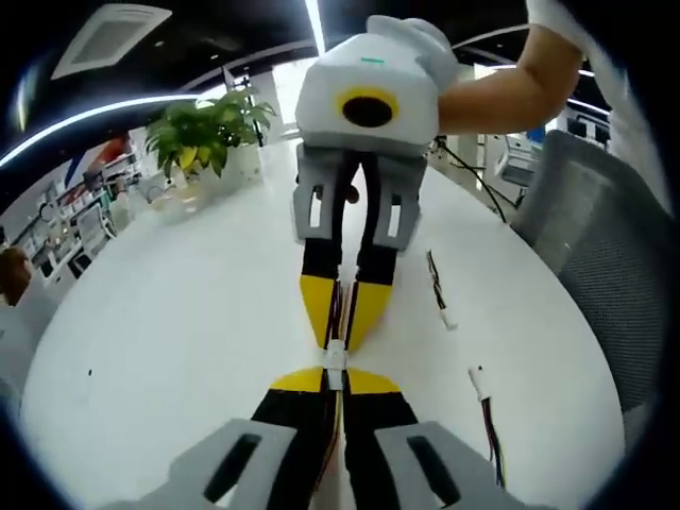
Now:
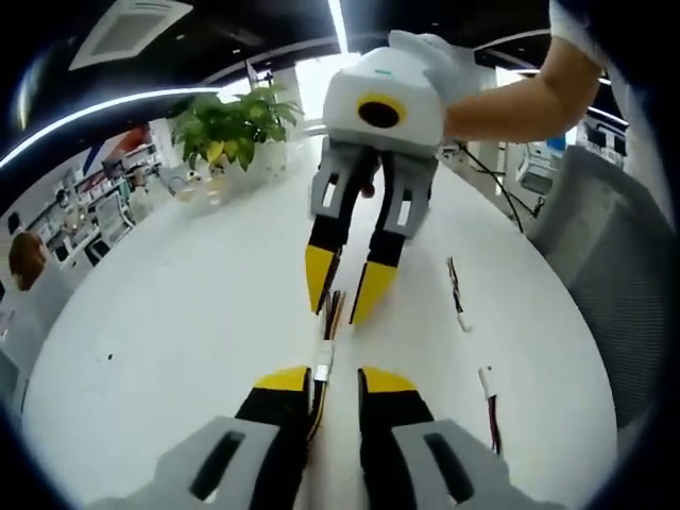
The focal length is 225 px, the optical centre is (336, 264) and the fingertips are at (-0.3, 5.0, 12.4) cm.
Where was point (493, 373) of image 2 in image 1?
[484, 373]
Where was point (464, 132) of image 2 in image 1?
[449, 126]
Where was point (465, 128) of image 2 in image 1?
[449, 121]
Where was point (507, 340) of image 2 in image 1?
[497, 336]
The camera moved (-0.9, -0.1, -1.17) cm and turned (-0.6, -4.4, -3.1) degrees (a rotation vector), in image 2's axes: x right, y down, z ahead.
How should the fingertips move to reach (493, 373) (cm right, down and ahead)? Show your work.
Same point in image 1: (484, 373)
Lens distortion: too large to triangulate
Depth: about 12.6 cm
Right of the camera: about 12.0 cm
Down from the camera: about 8.4 cm
From the fingertips = (right, down, depth) - fingertips = (12.0, 8.4, 12.6) - (-0.3, 5.0, 12.4) = (12.3, 3.4, 0.2) cm
Is that point where the fingertips would close? no
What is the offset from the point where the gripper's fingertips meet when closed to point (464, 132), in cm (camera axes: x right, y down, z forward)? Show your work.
Same point in image 1: (449, 126)
Lens distortion: too large to triangulate
Depth: about 17.9 cm
Right of the camera: about 13.6 cm
Down from the camera: about -14.0 cm
From the fingertips = (right, down, depth) - fingertips = (13.6, -14.0, 17.9) - (-0.3, 5.0, 12.4) = (13.9, -19.0, 5.5) cm
Is that point where the fingertips would close? no
